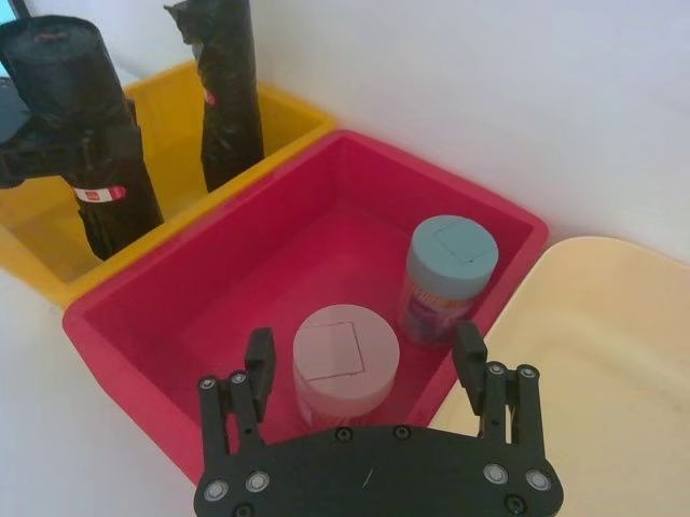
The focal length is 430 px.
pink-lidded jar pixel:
(335, 361)
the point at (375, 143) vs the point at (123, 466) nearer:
the point at (123, 466)
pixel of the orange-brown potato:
can't see any orange-brown potato
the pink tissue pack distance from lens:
not in this picture
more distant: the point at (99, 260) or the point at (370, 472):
the point at (99, 260)
